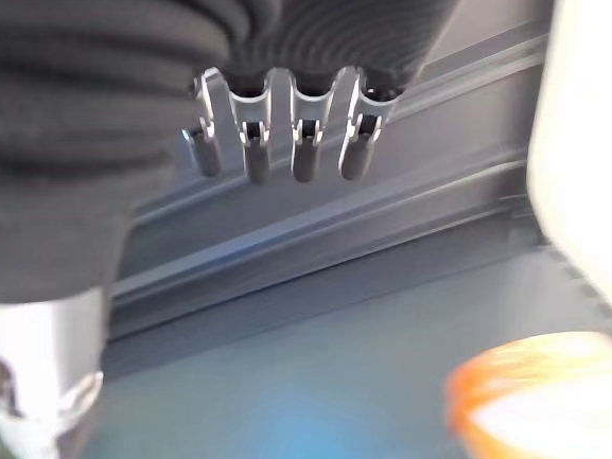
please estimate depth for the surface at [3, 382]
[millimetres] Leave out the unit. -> 70
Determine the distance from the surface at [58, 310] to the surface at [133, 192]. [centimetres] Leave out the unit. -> 3.0
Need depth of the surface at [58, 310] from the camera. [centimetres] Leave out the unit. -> 6.5
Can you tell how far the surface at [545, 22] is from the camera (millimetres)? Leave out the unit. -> 284
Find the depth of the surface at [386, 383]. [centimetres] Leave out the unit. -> 31.5
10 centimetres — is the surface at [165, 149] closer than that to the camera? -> Yes.
